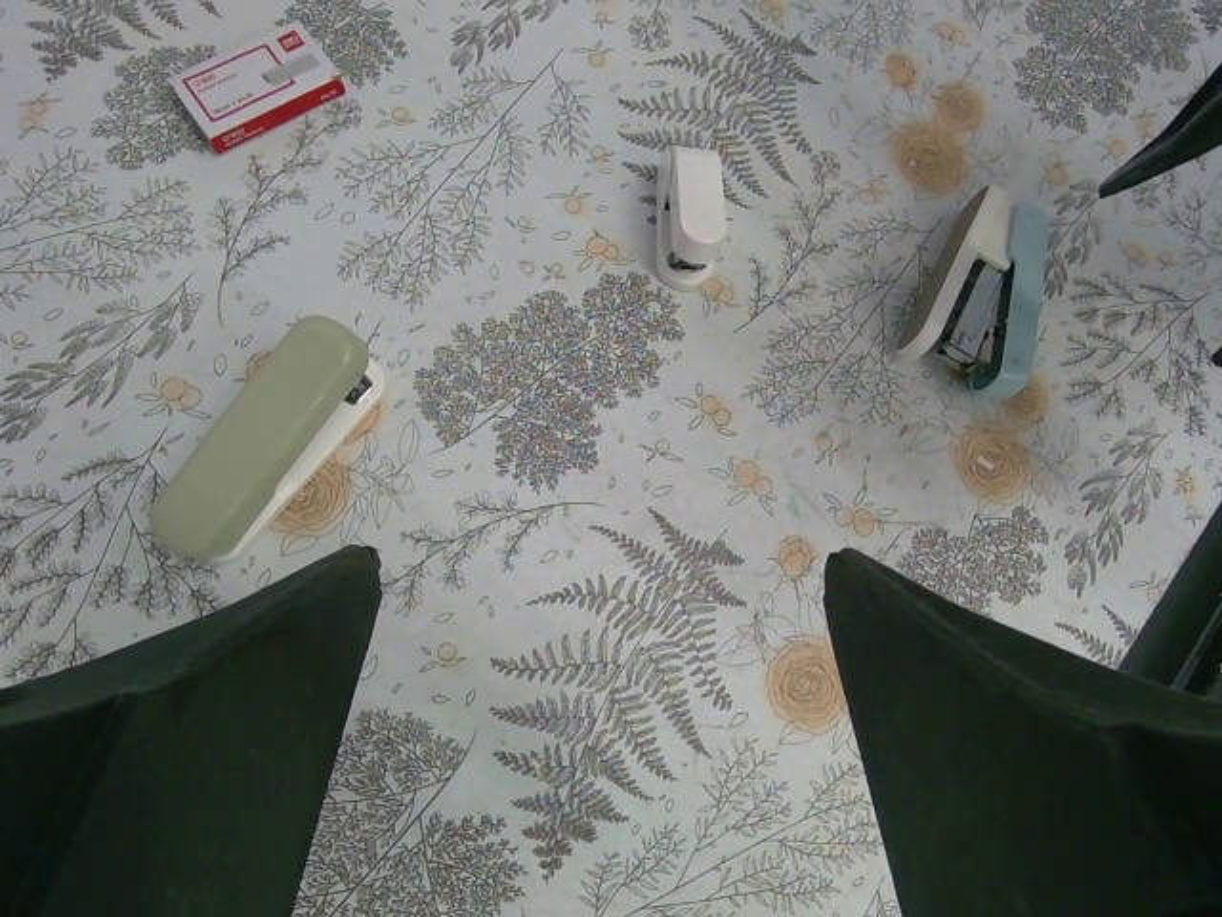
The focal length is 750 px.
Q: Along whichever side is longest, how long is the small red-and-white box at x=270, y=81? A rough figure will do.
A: 67 mm
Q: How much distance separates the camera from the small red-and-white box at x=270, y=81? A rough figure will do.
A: 345 mm
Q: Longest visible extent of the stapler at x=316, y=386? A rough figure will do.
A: 103 mm
